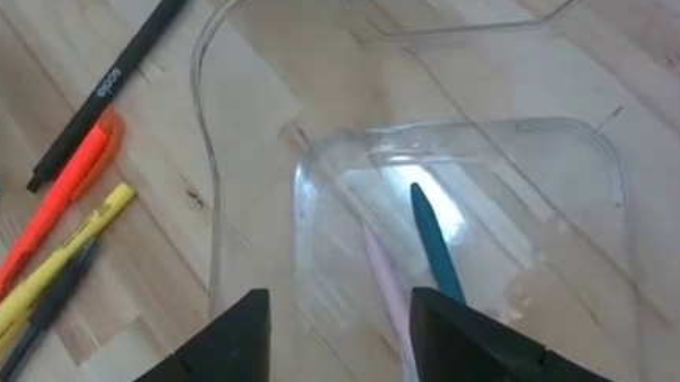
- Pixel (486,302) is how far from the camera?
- 22.9 cm or so.
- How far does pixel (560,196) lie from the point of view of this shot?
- The depth is 23.7 cm.
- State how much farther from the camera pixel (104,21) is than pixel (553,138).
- My estimate is 4.5 cm.
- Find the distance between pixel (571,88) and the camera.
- Looks like 24.8 cm.
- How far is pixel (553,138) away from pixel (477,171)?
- Approximately 3.7 cm.
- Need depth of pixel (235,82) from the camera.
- Looks like 26.9 cm.
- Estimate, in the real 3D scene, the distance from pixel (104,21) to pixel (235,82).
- I get 9.4 cm.
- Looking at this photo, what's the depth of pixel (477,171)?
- Depth: 24.4 cm.
